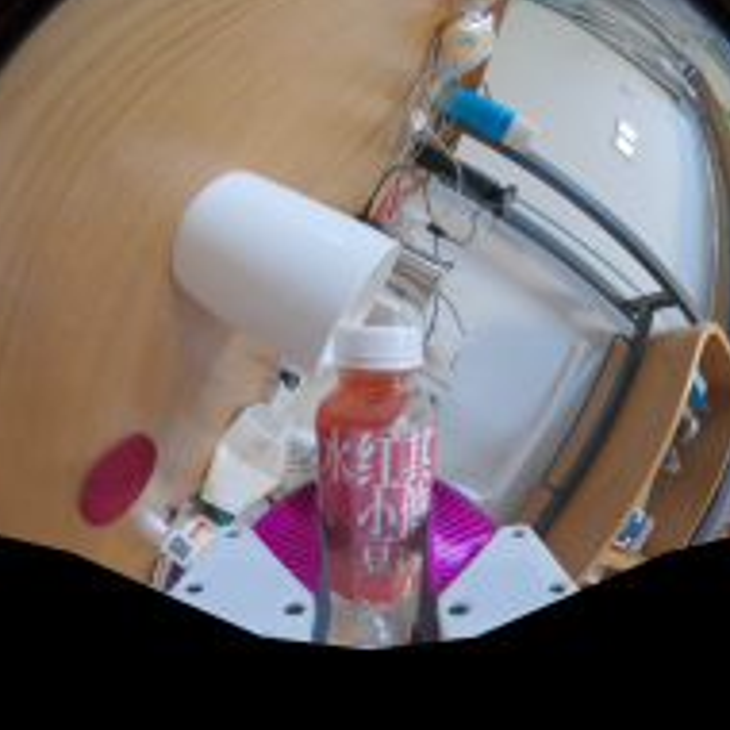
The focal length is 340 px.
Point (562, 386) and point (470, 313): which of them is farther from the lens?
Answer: Point (470, 313)
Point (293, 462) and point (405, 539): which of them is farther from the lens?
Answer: Point (293, 462)
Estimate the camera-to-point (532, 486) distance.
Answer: About 22.4 inches
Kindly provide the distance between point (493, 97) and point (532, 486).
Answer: About 34.1 inches
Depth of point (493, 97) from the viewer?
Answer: About 21.9 inches
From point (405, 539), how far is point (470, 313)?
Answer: About 20.1 inches
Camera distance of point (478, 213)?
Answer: About 22.4 inches
